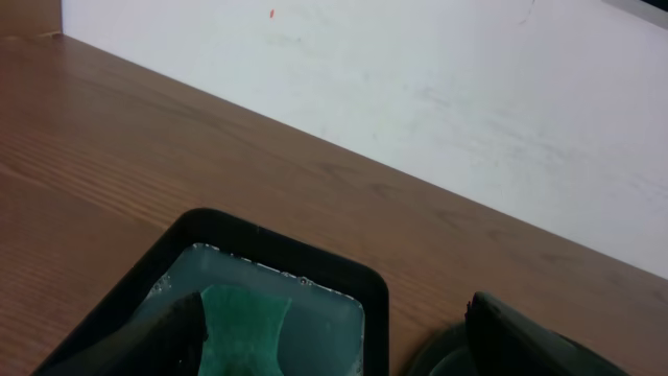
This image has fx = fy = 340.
<question>The green scouring cloth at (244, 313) left of the gripper? Return JSON.</question>
<answer>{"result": true}</answer>
<question>In gripper-forward terms, how far away is the green scouring cloth from the tips in mm? Return JSON.</question>
<answer>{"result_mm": 124}</answer>
<question>How much do I need to move up or down, in my own frame, to center the gripper on the green scouring cloth in mm? Return JSON. Count up as positive.</question>
<answer>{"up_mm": -134}</answer>
